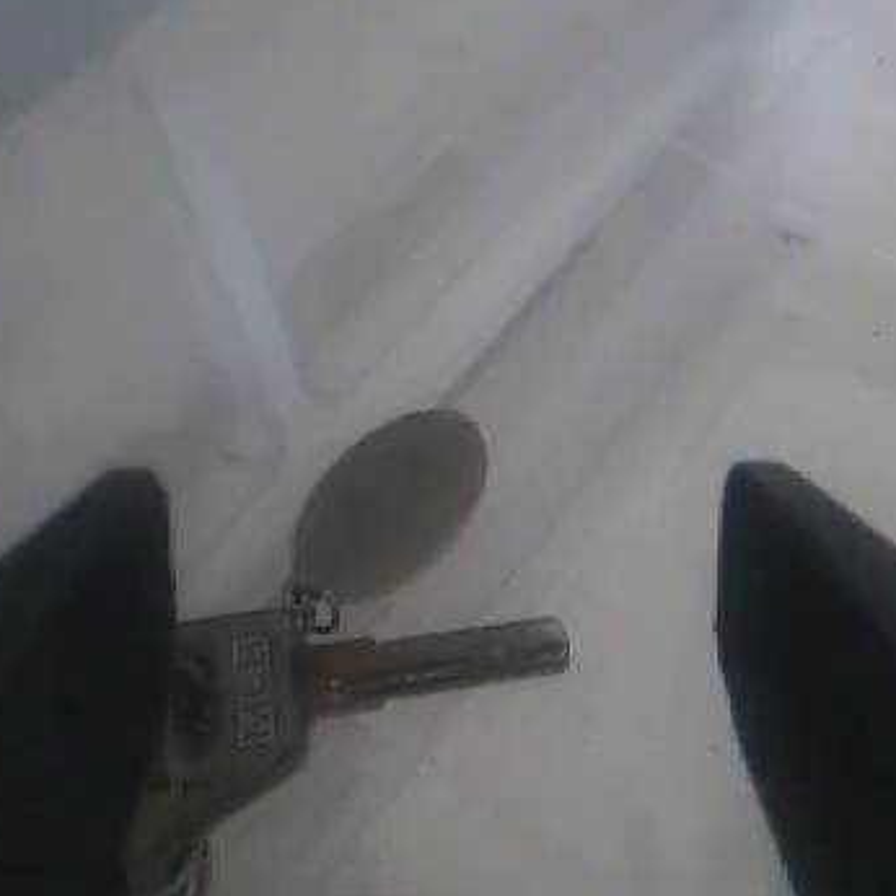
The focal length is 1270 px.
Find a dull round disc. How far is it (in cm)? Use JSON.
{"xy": [397, 501], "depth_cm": 31.2}
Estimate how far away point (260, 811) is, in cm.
27.4
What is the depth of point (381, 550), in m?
0.305
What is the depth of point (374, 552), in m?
0.305
